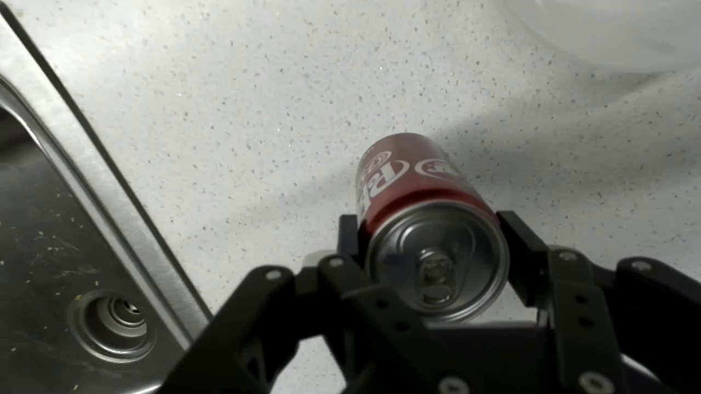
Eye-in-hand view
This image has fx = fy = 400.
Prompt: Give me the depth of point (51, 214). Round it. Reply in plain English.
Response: From the lens, point (51, 214) is about 48 centimetres away.

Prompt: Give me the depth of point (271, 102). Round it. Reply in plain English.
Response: From the lens, point (271, 102) is about 30 centimetres away.

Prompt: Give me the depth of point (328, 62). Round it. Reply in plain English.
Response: From the lens, point (328, 62) is about 29 centimetres away.

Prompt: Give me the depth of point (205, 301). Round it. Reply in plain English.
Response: From the lens, point (205, 301) is about 36 centimetres away.

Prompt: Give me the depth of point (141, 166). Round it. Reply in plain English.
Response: From the lens, point (141, 166) is about 32 centimetres away.

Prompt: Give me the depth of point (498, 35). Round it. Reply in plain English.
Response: From the lens, point (498, 35) is about 28 centimetres away.

